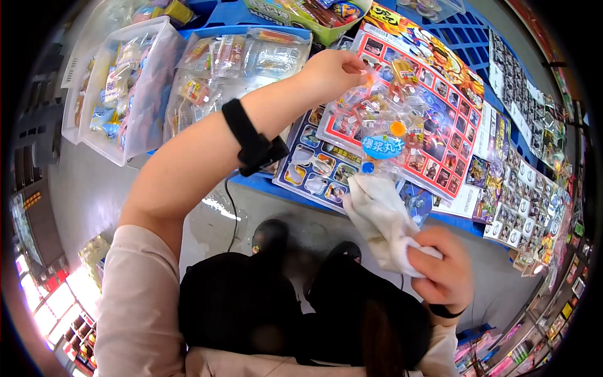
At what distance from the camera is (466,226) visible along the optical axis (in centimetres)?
40.5

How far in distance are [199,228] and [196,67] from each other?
49.0 cm

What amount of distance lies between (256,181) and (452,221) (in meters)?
0.510

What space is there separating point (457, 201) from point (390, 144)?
0.999 ft

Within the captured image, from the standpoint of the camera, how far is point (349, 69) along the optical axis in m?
0.239

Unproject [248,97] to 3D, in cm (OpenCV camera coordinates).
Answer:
(-5.3, -9.6, 16.8)

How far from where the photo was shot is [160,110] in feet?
0.980

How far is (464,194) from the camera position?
1.237 ft

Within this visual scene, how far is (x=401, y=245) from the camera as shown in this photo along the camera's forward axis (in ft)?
0.481

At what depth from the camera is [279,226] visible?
53.2 cm

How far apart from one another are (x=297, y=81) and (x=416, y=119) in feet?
0.791

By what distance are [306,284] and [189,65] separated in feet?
2.274

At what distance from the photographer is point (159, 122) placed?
1.009 ft

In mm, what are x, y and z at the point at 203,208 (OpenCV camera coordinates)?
(-310, 43, 550)

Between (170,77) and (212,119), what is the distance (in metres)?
0.284

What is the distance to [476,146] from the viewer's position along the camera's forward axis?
13.16 inches

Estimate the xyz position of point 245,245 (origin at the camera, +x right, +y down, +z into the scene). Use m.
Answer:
(-0.184, 0.160, 0.586)

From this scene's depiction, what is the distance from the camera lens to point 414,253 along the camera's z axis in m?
0.144

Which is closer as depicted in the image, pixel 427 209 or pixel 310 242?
pixel 427 209
